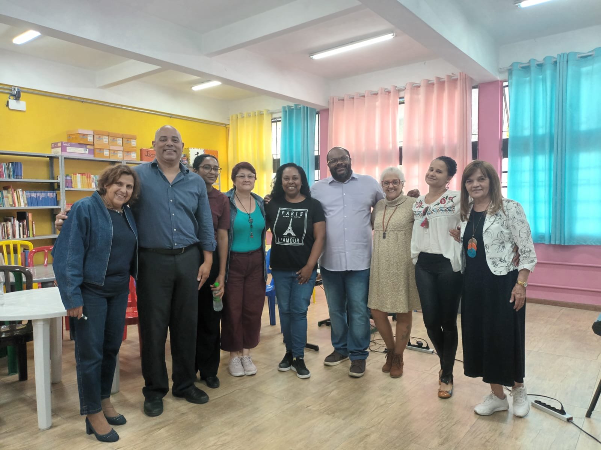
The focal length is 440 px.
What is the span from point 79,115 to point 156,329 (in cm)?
524

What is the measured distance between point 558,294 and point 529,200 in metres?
1.16

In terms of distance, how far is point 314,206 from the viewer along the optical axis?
293 cm

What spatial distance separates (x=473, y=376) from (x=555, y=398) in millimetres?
680

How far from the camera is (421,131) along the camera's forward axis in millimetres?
5961

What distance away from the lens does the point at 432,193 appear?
268cm

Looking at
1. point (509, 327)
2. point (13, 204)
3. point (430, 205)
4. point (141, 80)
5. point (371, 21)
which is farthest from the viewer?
point (141, 80)

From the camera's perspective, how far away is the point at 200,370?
111 inches

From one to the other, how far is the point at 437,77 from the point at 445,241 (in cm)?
403

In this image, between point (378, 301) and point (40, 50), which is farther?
point (40, 50)

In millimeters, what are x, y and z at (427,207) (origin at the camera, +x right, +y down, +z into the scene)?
(759, -105, 2627)

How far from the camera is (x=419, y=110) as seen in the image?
603 cm

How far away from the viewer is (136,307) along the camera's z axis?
3299 mm

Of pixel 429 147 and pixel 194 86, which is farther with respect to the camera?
pixel 194 86

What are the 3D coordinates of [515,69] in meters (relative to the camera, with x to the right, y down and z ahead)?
(2.58, -1.86, 5.25)

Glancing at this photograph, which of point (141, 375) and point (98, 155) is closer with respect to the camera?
point (141, 375)

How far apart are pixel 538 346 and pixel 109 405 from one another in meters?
3.22

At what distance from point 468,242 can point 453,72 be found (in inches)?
165

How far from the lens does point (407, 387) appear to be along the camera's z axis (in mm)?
2766

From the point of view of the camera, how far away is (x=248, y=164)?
9.41 feet

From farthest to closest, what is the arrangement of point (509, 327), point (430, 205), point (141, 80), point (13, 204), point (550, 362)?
1. point (141, 80)
2. point (13, 204)
3. point (550, 362)
4. point (430, 205)
5. point (509, 327)

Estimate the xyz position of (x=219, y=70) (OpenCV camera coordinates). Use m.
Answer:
(-0.96, -1.84, 5.20)

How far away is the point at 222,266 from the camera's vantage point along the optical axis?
2.75m
